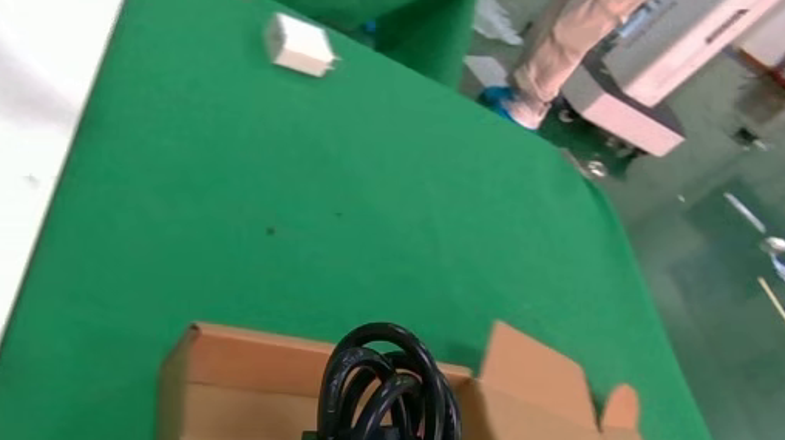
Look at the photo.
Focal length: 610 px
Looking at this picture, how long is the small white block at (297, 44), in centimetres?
6.9

